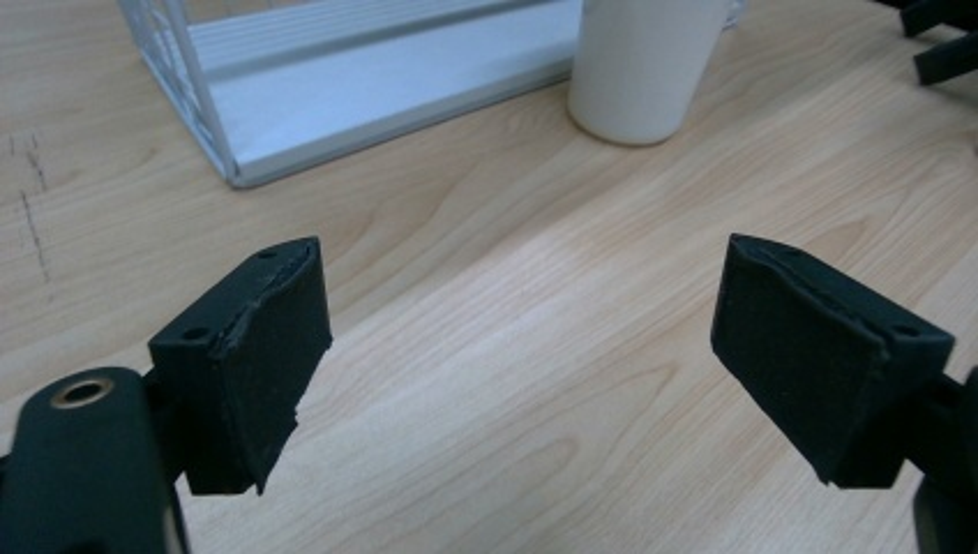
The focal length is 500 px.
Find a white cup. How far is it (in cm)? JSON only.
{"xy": [647, 40], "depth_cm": 22.7}
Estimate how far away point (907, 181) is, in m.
0.273
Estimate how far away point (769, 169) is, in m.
0.269
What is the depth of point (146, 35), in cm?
26.6
